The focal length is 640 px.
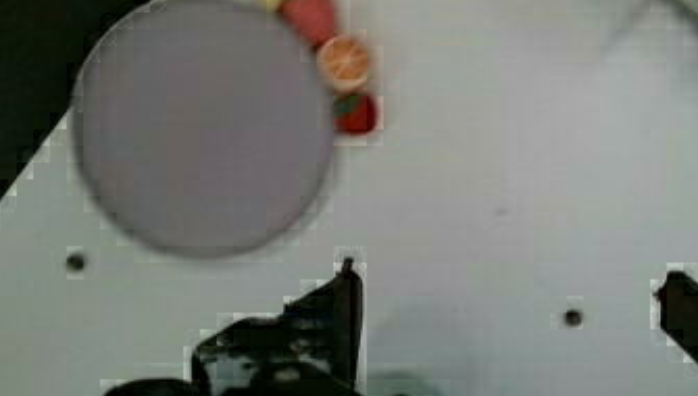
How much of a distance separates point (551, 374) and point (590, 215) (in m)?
0.158

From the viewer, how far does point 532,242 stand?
62.2 cm

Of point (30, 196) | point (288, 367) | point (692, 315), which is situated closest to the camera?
point (288, 367)

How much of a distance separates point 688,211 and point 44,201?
0.614 m

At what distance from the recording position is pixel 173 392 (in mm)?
98

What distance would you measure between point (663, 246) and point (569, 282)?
0.099 m

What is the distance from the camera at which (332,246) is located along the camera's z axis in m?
0.624

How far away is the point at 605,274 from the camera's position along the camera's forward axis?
617mm

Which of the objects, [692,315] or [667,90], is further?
[667,90]

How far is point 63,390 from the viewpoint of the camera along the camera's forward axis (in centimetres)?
62.8

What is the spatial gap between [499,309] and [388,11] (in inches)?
12.15

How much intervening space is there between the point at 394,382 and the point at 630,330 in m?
0.233

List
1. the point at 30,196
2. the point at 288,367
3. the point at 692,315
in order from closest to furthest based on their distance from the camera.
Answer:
the point at 288,367, the point at 692,315, the point at 30,196

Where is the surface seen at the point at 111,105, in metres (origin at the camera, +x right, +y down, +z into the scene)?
(-0.205, -0.081, 0.568)

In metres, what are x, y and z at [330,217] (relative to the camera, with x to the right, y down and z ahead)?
(-0.018, 0.019, 0.627)

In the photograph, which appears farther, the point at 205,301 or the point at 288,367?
the point at 205,301

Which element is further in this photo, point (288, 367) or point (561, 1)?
point (561, 1)

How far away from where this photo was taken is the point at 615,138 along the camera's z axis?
62.1 cm

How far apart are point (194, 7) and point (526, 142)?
1.094 ft

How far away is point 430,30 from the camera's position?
621 millimetres

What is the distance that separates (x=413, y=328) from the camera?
622 millimetres

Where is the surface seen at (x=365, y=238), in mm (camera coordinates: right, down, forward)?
(16, 40, 627)

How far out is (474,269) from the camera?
623mm
